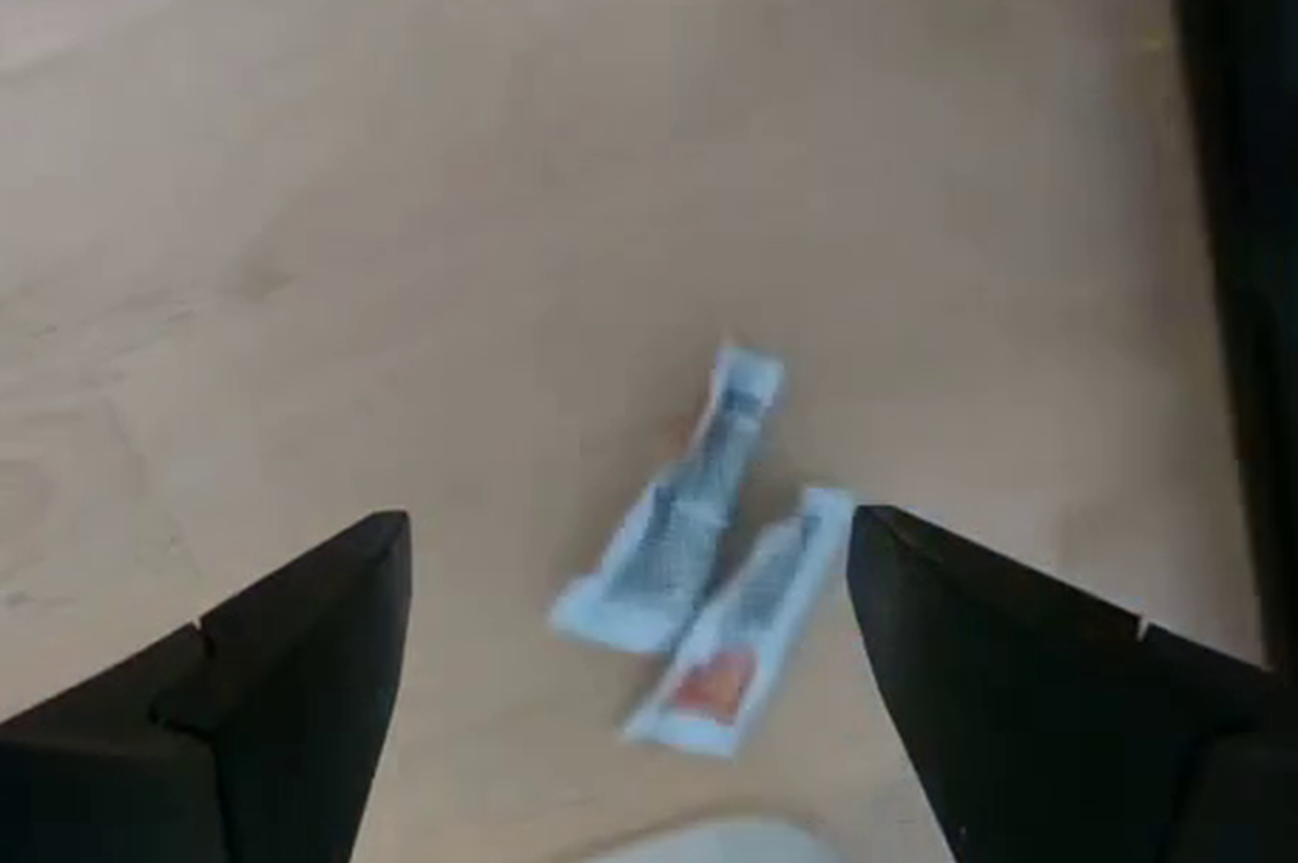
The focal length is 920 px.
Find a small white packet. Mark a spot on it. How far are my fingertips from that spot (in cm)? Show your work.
Where the fingertips would meet: at (627, 540), depth ≈ 10.9 cm
Small white packet: at (700, 711), depth ≈ 19.0 cm
Ahead = object depth - fingertip depth = 19.0 - 10.9 = 8.1 cm
Right of the fingertips ≈ 2.3 cm
Down from the fingertips ≈ 4.9 cm
Total distance = √(ahead² + right² + down²) = √(8.1² + 2.3² + 4.9²) = 9.7 cm
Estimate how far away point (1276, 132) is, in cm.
15.0
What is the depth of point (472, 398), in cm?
16.9
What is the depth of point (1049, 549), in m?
0.18
